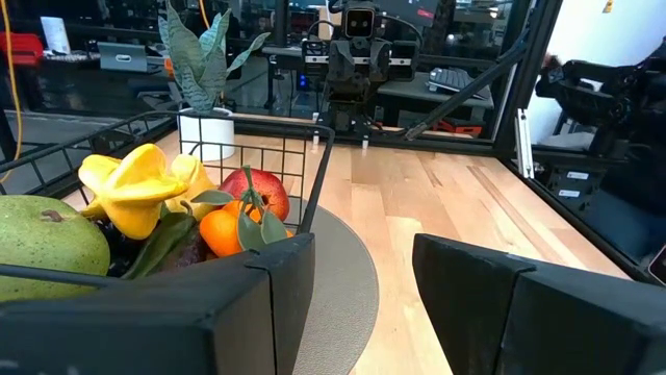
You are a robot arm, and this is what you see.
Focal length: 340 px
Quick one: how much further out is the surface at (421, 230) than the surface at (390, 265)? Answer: 2.8 inches.
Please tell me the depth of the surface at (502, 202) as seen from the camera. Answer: 21.6 inches.
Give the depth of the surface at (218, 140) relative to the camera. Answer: 23.3 inches.
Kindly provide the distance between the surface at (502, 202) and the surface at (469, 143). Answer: 10.4 inches.
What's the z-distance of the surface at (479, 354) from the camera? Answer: 2.9 inches.
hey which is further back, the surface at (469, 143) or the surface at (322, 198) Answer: The surface at (469, 143).
